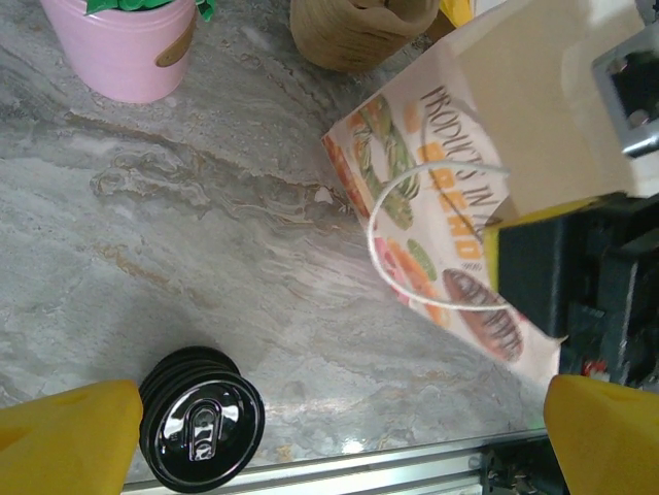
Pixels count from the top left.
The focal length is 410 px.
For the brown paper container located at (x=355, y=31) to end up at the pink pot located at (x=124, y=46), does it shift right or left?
left
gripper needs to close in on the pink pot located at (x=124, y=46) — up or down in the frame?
up
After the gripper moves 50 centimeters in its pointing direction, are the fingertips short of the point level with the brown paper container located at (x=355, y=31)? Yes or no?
No
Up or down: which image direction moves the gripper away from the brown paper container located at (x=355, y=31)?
down
